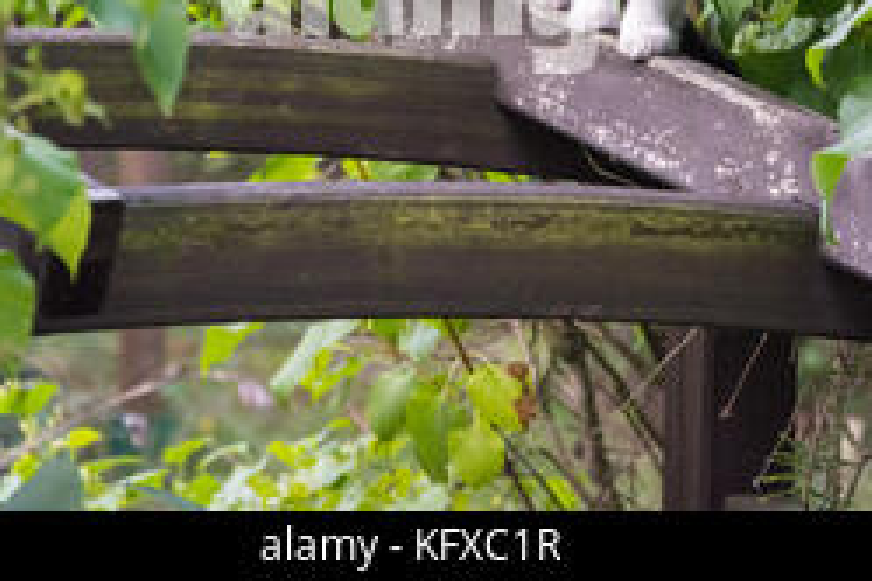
Prompt: Would you say the wooden post is wider than 4 cm?
Response: Yes.

Prompt: How far from the wooden post near (x=723, y=414) is the weathered wooden plank near (x=478, y=260)? No need to be exact.
Response: Roughly 61 cm.

Prompt: Camera-to-wooden post range? No need to be exact.
Response: Roughly 212 cm.

